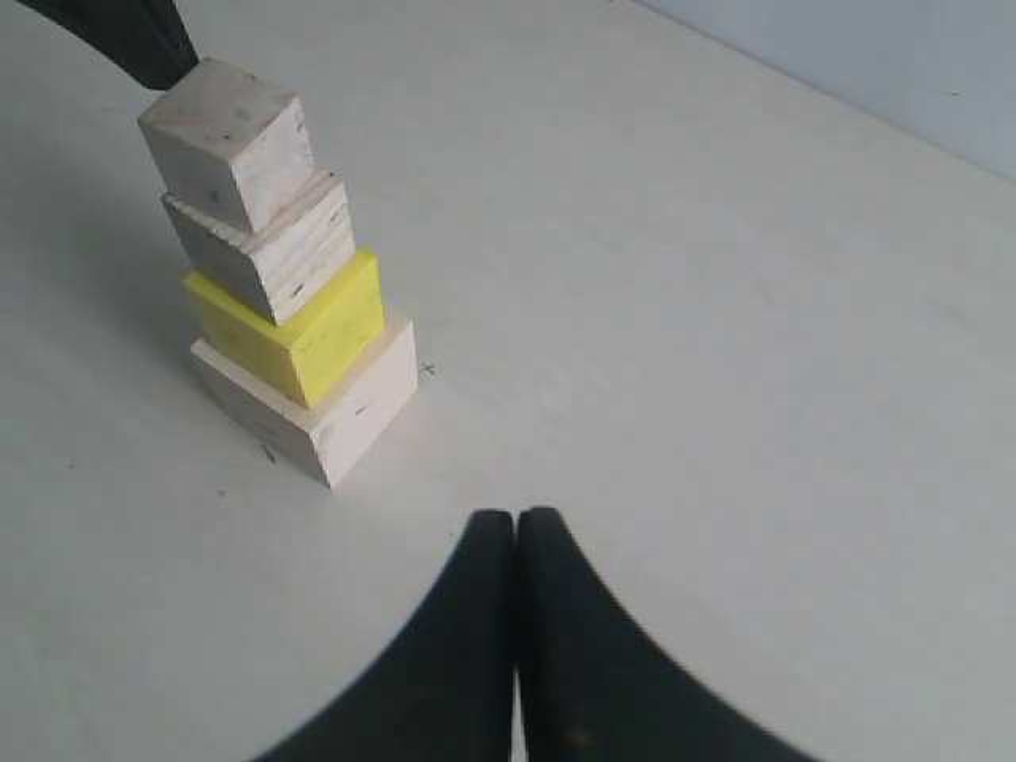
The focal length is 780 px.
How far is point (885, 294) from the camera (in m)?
0.540
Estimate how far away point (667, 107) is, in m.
0.621
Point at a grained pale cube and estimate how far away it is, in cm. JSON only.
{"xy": [227, 138], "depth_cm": 26.9}
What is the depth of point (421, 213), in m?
0.554
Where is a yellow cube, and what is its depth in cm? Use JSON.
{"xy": [302, 356], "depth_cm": 34.7}
